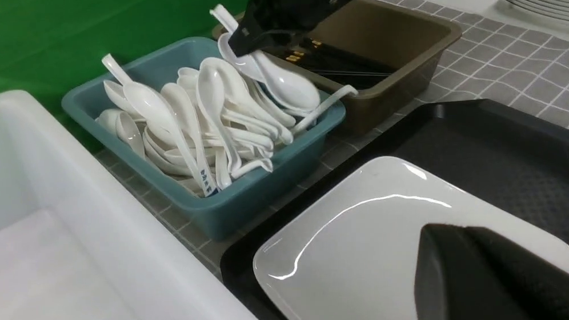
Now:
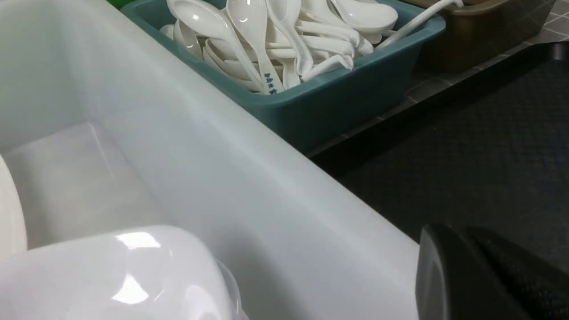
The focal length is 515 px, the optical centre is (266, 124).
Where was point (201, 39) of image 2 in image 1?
[140, 124]
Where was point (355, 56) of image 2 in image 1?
[274, 150]
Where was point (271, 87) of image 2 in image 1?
[207, 185]
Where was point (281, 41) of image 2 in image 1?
[213, 131]
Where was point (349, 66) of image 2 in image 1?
[269, 168]
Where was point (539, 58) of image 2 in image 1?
[425, 118]
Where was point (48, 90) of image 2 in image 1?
[3, 189]
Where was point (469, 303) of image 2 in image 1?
on the gripper
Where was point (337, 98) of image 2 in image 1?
[262, 185]
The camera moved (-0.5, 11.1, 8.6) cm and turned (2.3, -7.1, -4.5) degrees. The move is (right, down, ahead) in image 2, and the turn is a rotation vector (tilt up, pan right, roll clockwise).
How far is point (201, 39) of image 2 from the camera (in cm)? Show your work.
Same point in image 1: (140, 124)
Lens distortion: small
With the camera's turn undone = (140, 124) rotated by (-2.3, 7.1, 4.5) degrees = (205, 137)
Parallax in y = 137 − 39 = 98 px
Pixels from centre = 137 − 124 = 13 px
Depth = (focal length × move down − pixels from centre × move ahead) ÷ parallax = (515 × 11.1 − 13 × 8.6) ÷ 98 = (5716.5 − 111.8) ÷ 98 = 5604.7 ÷ 98 = 57.2 cm
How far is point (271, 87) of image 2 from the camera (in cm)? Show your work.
Same point in image 1: (207, 185)
Lens distortion: small
With the camera's turn undone = (207, 185) rotated by (-2.3, 7.1, 4.5) degrees = (265, 203)
Parallax in y = 203 − 87 = 116 px
Pixels from centre = 203 − 124 = 79 px
Depth = (focal length × move down − pixels from centre × move ahead) ÷ parallax = (515 × 11.1 − 79 × 8.6) ÷ 116 = (5716.5 − 679.4) ÷ 116 = 5037.1 ÷ 116 = 43.4 cm
